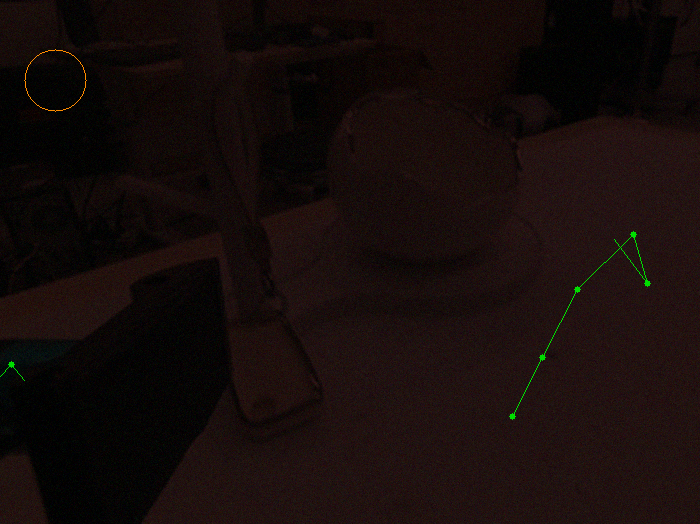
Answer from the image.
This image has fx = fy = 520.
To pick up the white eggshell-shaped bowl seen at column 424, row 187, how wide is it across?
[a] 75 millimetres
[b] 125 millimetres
b
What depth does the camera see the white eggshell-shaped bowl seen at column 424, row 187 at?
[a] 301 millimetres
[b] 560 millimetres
a
